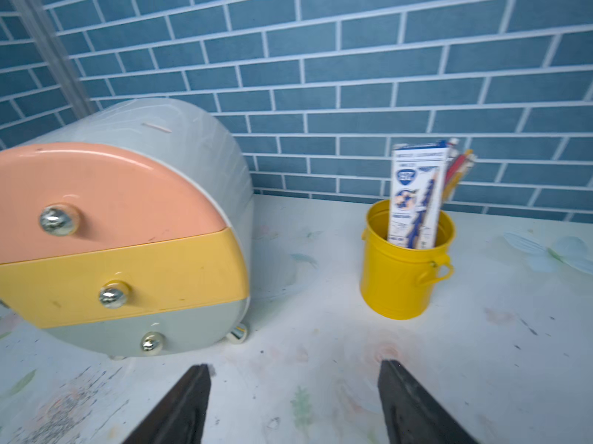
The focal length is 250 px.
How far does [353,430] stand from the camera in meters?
0.24

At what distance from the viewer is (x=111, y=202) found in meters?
0.18

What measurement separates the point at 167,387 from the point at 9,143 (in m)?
0.60

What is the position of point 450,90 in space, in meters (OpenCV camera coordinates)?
(0.244, -0.195, 0.414)

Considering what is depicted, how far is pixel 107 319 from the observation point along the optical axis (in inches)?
9.67

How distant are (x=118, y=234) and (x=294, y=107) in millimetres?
401

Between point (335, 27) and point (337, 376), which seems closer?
point (337, 376)

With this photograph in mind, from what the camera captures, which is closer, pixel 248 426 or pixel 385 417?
pixel 385 417

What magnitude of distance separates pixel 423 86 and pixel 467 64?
60 mm

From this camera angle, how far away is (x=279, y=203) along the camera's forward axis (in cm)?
58.1

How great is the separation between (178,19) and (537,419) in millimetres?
722

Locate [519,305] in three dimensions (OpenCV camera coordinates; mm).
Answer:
(293, 103, 337)

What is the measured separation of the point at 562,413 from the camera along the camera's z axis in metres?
0.24

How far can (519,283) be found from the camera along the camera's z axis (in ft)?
1.19

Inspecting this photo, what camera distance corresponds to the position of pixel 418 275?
28.3 centimetres

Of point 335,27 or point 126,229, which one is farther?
point 335,27

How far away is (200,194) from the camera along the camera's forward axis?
0.642 ft
